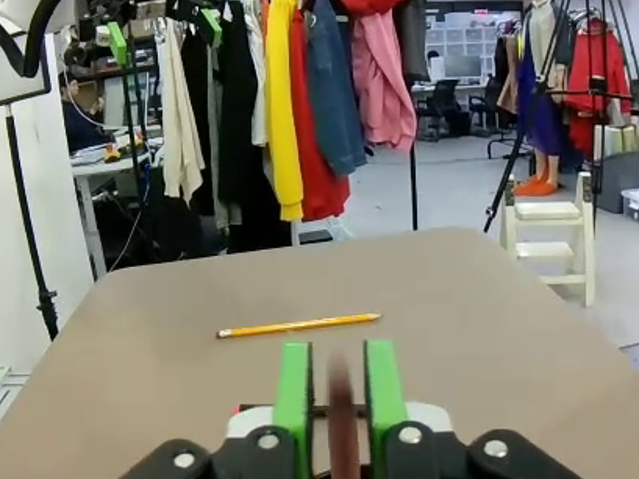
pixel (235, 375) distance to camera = 0.54 m
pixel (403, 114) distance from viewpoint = 1.99 m
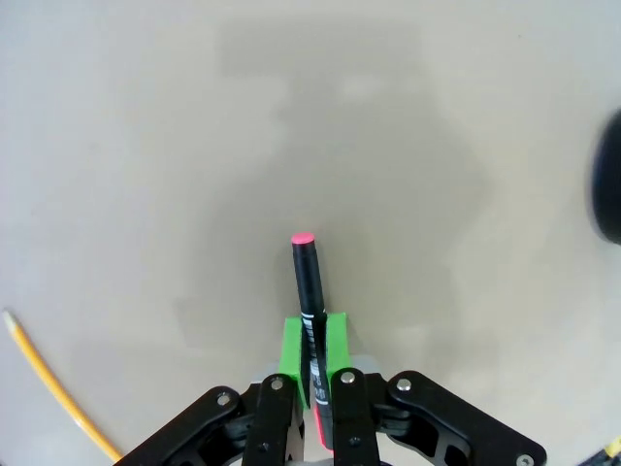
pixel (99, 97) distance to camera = 0.13 m
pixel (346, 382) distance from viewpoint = 0.10 m
